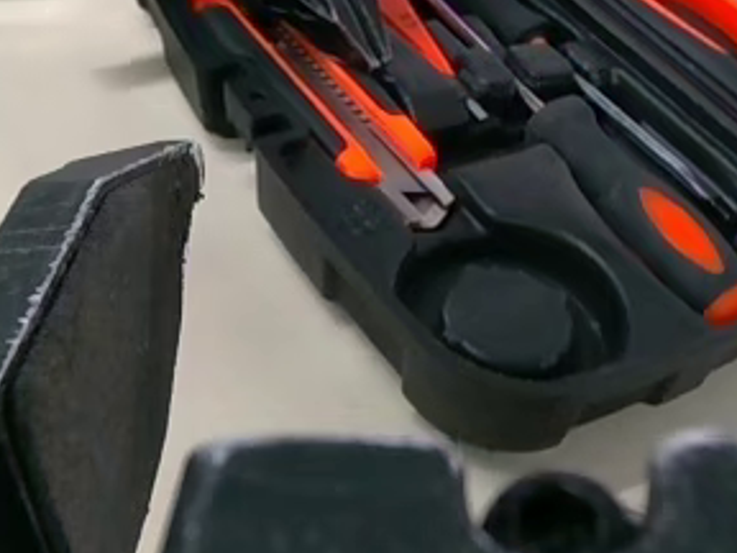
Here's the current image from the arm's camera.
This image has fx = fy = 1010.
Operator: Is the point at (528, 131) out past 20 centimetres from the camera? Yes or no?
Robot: Yes.
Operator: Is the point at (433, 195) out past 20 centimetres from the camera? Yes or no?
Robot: Yes.
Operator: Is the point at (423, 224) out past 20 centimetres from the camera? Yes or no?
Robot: Yes.
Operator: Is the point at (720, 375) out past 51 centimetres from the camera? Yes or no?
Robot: No.
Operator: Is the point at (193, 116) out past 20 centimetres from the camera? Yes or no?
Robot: Yes.
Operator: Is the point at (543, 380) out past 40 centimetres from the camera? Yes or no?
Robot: No.
